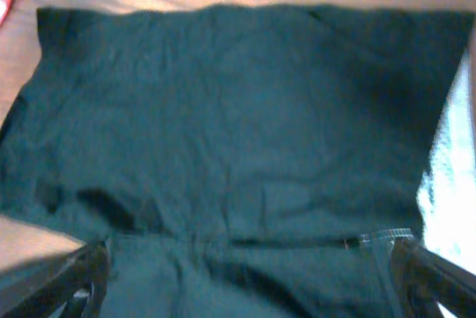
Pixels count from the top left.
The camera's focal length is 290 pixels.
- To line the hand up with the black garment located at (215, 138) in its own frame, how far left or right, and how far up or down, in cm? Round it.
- To center the black garment located at (215, 138) on the tool axis, the gripper moves 4 cm to the left and 4 cm down.
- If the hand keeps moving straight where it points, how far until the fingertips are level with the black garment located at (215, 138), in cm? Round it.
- Along where the gripper points, the separation between its tips and the black garment located at (215, 138) is 22 cm.
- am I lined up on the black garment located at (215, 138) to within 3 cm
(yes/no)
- no
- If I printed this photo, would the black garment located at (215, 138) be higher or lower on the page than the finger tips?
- The black garment located at (215, 138) is higher in the photo.
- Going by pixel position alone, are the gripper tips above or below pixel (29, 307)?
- The gripper tips appear above pixel (29, 307) in the photo.
